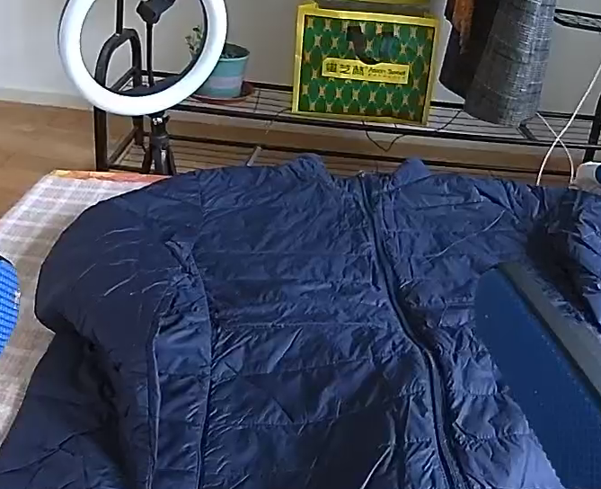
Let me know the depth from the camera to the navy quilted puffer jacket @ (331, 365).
From the lens, the navy quilted puffer jacket @ (331, 365) is about 49.7 cm away.

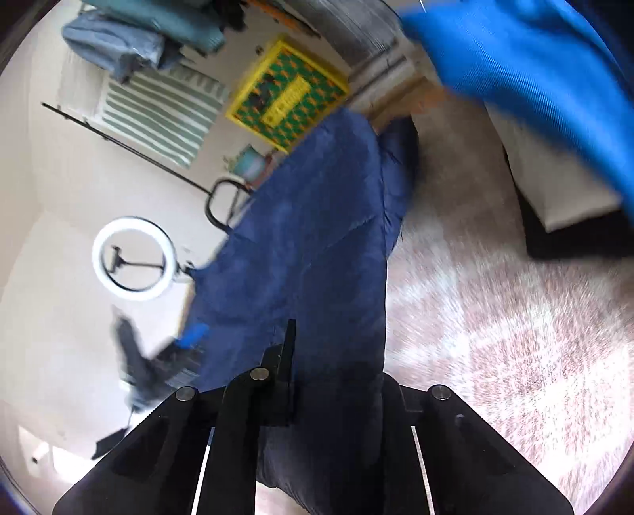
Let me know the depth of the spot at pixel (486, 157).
From the lens, the spot at pixel (486, 157) is about 11.5 cm away.

